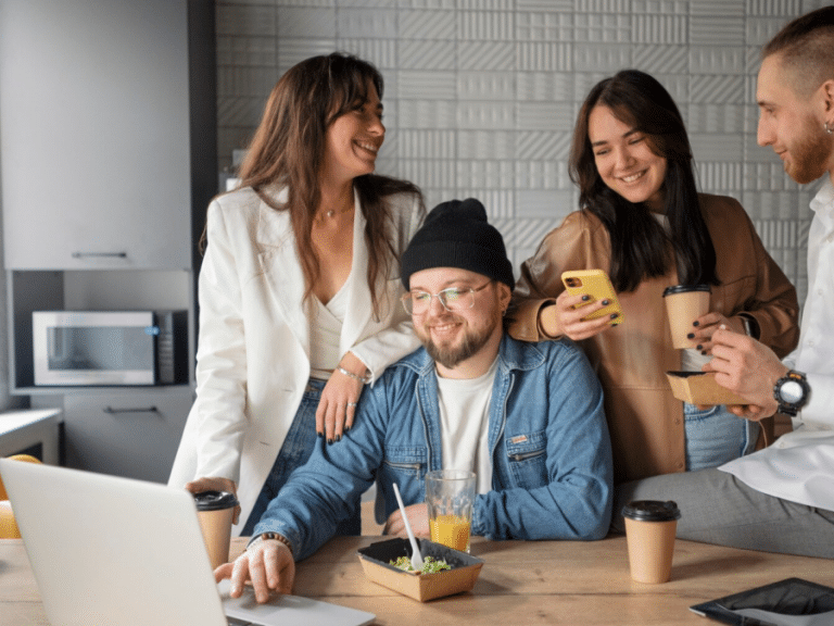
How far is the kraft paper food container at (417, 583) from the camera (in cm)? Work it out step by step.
Opposite edges: (360, 548), (473, 587)
Real size ~ 18.8 cm
Size in the image = sqrt((473 - 360)**2 + (587 - 548)**2) = 120 px
Focal length ~ 870 px
Distance = focal length * real size / size in the image = 870 * 18.8 / 120 = 136.3 cm
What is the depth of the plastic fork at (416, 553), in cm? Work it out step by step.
Opposite edges: (396, 483), (417, 571)
Real size ~ 14.8 cm
Size in the image = sqrt((417 - 396)**2 + (571 - 483)**2) = 90 px
Distance = focal length * real size / size in the image = 870 * 14.8 / 90 = 143.1 cm
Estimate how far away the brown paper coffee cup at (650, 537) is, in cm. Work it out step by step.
Opposite edges: (651, 500), (652, 584)
Real size ~ 13.5 cm
Size in the image = sqrt((652 - 651)**2 + (584 - 500)**2) = 84 px
Distance = focal length * real size / size in the image = 870 * 13.5 / 84 = 139.8 cm
